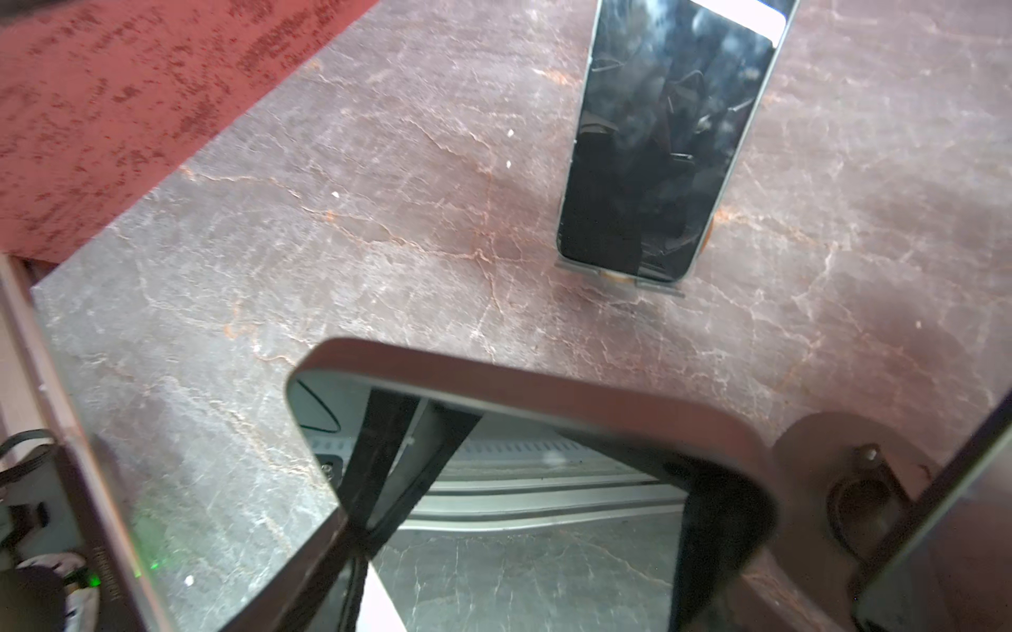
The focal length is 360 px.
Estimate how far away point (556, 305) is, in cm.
21.7
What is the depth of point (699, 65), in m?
0.14
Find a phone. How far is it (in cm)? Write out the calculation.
Location: (680, 67)
Endpoints: (580, 115), (740, 145)
Size in pixels = √((740 − 580)² + (145 − 115)²) = 163 px
Actual size ≈ 6.9 cm
Distance from the camera = focal length × actual size ÷ size in pixels = 360 × 6.9 ÷ 163 = 15.2 cm
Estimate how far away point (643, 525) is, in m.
0.06
